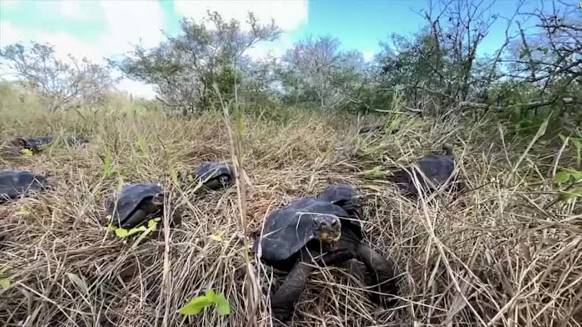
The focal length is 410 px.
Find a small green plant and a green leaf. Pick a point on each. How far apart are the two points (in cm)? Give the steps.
Small green plant: at (135, 230), depth: about 107.8 cm
Green leaf: at (195, 305), depth: about 74.8 cm
Difference across the image: about 25.1 cm
Depth difference = 107.8 - 74.8 = 33.0 cm
Straight-line distance = sqrt(difference across the image^2 + depth difference^2) = sqrt(25.1^2 + 33.0^2) = 41.5 cm
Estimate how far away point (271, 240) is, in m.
1.01
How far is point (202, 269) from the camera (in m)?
0.99
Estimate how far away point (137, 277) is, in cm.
103.7
